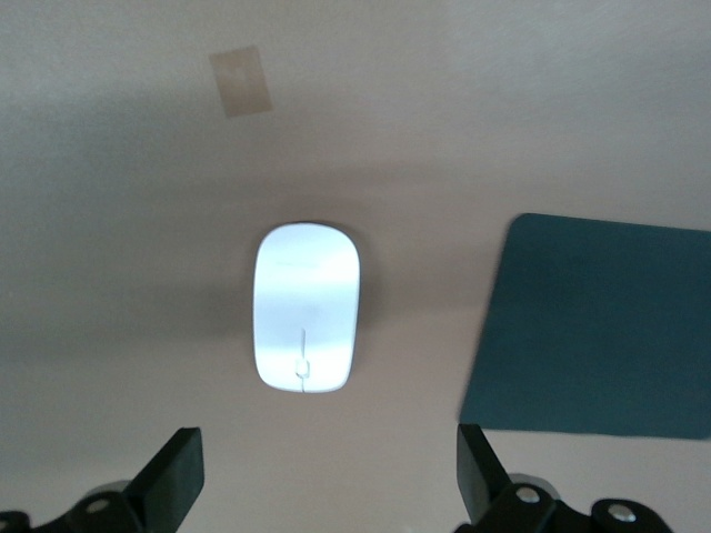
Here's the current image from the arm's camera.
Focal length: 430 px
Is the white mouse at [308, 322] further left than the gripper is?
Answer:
Yes
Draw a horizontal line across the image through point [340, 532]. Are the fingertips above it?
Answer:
Yes
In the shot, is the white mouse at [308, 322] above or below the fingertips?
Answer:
Above
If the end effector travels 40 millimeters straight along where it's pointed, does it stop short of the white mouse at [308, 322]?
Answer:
Yes
